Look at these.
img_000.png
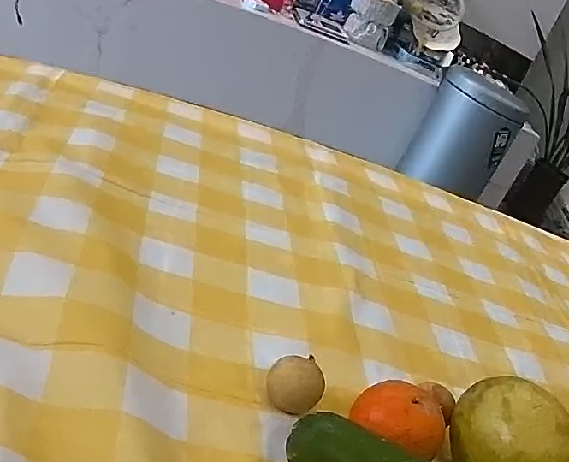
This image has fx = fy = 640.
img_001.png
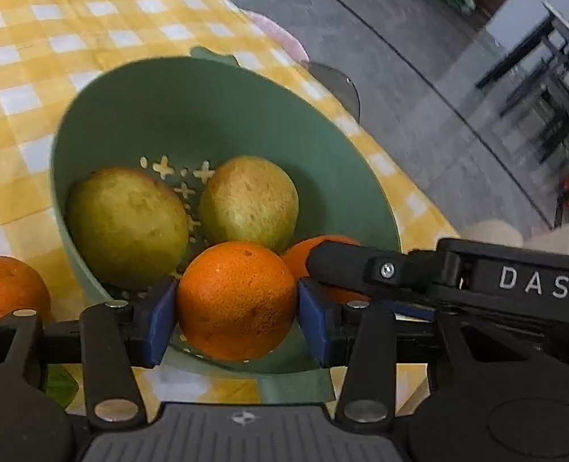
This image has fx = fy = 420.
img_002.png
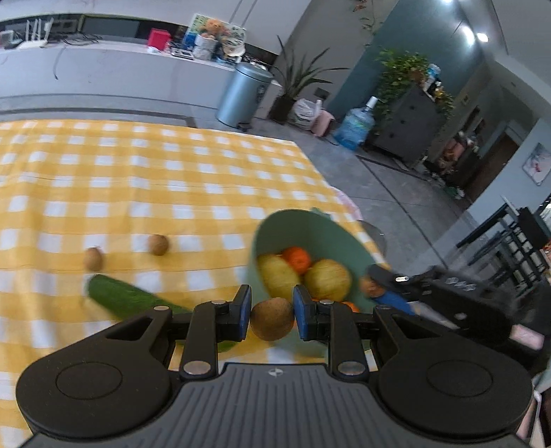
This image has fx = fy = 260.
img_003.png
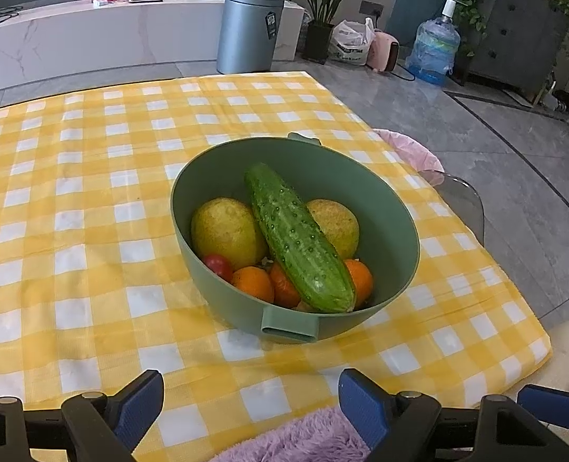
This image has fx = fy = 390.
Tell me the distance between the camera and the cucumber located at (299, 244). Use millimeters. 265
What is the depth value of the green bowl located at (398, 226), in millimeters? 322
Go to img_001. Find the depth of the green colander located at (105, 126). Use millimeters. 207
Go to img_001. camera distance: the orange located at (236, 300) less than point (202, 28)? Yep
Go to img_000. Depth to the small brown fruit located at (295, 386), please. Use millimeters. 296
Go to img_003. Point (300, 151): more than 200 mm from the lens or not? Yep
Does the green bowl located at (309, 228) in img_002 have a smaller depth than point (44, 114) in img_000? Yep
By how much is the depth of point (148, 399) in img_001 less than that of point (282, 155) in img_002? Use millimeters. 421
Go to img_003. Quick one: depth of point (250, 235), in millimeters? 299
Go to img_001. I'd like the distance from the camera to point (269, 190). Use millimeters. 238
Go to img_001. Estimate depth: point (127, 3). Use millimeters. 370
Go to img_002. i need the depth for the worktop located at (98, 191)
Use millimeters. 297
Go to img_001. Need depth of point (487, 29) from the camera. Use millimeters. 3564
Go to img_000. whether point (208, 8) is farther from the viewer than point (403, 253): Yep
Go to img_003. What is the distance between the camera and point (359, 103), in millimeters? 1727
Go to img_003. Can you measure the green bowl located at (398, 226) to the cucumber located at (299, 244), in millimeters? 103
